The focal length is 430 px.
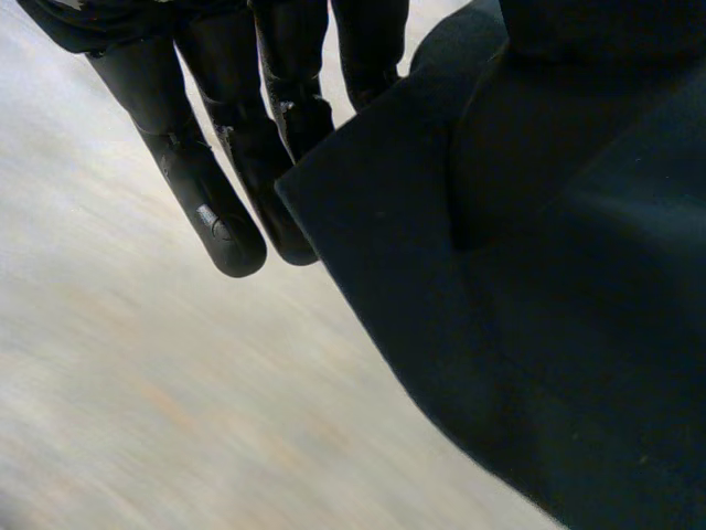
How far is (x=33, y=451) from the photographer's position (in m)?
0.531

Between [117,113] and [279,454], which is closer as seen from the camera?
[279,454]

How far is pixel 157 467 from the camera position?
530 millimetres

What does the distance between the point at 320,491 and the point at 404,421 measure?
5.23 inches

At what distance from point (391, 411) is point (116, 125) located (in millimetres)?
593

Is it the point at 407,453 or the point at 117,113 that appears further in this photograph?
the point at 117,113

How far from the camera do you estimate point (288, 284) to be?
600mm

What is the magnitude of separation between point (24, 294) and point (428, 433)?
0.571m

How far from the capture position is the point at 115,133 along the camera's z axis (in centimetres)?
66.5

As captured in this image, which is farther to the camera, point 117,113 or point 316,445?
point 117,113

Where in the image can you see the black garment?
(530, 276)

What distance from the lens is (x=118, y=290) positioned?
0.592 metres

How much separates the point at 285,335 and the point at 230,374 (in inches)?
3.42

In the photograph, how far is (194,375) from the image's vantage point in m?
0.562

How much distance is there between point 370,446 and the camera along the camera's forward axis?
0.539 m

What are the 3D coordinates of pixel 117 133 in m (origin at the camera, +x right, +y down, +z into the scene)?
(-0.366, -0.210, 0.665)

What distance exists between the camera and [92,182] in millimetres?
639

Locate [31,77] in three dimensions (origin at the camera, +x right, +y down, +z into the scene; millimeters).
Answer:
(-523, -309, 696)
